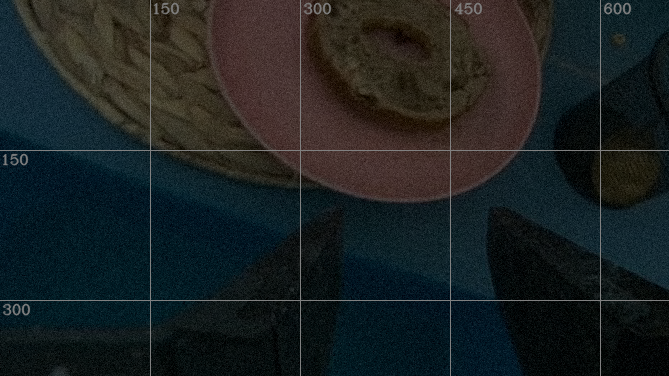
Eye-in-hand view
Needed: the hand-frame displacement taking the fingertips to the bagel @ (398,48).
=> Left by 0.1 centimeters, up by 1.4 centimeters and forward by 20.3 centimeters
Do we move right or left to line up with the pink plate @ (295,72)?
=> Left
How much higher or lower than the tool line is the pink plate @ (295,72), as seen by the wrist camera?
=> Up by 0.4 centimeters
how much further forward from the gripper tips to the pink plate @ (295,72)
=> 17.4 centimeters
